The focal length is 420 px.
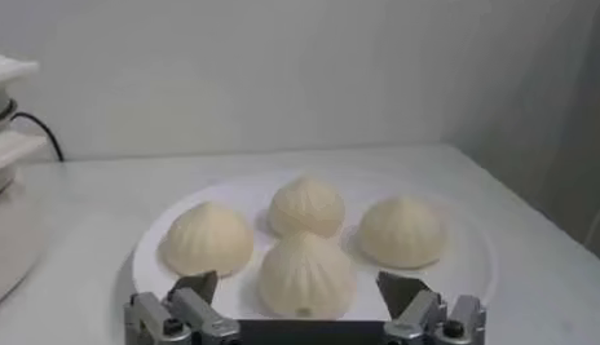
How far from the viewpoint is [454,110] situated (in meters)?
0.662

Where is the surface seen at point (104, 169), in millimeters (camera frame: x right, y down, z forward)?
(-318, -4, 669)

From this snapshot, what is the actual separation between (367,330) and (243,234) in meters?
0.245

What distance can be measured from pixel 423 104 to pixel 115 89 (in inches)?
18.27

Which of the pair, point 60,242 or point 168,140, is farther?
point 168,140

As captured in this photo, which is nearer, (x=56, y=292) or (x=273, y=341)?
(x=273, y=341)

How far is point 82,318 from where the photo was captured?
35.3cm

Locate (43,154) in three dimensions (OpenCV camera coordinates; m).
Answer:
(-0.406, -0.029, 0.645)

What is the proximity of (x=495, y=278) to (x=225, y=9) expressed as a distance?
47.3 centimetres

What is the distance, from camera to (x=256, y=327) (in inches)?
6.25

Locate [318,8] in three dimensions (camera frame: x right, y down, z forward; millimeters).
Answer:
(25, -229, 595)

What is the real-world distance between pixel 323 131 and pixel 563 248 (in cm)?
34.7

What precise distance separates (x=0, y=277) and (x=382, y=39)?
0.539m

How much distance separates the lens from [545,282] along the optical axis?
407 millimetres

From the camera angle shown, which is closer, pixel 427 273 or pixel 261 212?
pixel 427 273

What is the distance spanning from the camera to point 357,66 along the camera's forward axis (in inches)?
24.72

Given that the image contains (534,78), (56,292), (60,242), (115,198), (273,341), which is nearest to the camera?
(273,341)

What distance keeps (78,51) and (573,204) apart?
32.71 inches

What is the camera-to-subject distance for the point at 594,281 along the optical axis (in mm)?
409

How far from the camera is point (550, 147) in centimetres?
69.6

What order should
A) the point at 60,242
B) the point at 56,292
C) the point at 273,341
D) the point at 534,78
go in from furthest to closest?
the point at 534,78 > the point at 60,242 > the point at 56,292 > the point at 273,341

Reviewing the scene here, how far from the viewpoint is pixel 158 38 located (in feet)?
1.962

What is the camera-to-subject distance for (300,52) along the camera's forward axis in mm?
615
